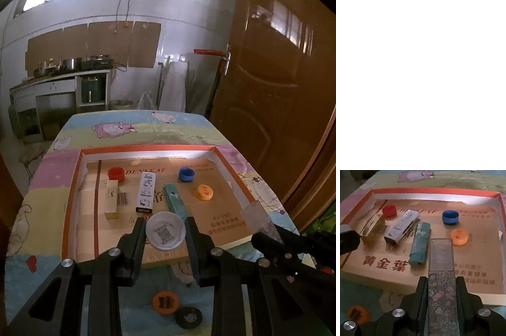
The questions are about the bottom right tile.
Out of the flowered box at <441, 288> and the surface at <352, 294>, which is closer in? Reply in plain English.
Comparing the flowered box at <441, 288> with the surface at <352, 294>, the nearer to the camera is the flowered box at <441, 288>.

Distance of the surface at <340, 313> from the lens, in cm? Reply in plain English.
The distance from the camera to the surface at <340, 313> is 20.0 centimeters.

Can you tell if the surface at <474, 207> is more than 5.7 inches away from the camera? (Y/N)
Y

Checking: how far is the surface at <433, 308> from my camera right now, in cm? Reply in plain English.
The distance from the camera to the surface at <433, 308> is 10.2 centimeters.

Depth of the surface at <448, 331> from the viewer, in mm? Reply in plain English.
The depth of the surface at <448, 331> is 93 millimeters.

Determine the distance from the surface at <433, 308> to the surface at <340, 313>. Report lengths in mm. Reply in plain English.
Straight-line distance, the surface at <433, 308> to the surface at <340, 313>: 167 millimeters.

